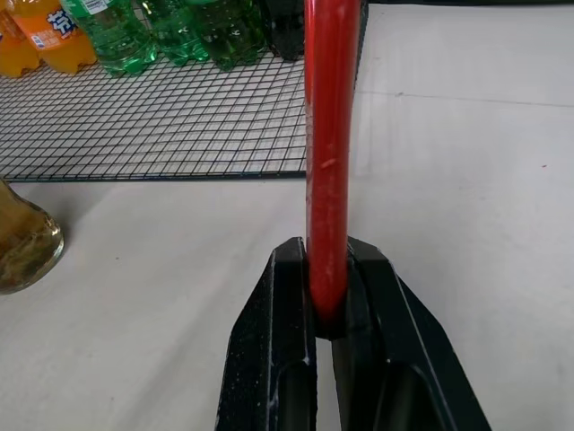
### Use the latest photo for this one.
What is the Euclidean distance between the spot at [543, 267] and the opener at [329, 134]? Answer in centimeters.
14.4 cm

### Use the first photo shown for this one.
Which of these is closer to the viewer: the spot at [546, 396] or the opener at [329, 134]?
The opener at [329, 134]

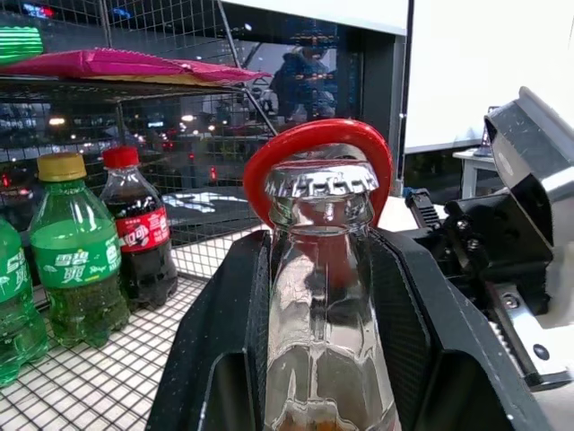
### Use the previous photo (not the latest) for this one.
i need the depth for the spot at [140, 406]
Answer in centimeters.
14.6 cm

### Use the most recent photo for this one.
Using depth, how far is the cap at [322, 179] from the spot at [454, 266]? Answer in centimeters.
10.5 cm

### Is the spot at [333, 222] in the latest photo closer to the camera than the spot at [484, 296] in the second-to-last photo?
Yes

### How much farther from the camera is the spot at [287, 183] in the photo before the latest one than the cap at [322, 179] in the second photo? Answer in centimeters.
13.8 cm

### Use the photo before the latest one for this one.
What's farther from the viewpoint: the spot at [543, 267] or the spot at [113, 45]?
The spot at [113, 45]

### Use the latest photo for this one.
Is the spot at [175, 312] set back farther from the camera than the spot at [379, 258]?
Yes

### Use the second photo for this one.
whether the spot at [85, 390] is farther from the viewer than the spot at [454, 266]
Yes

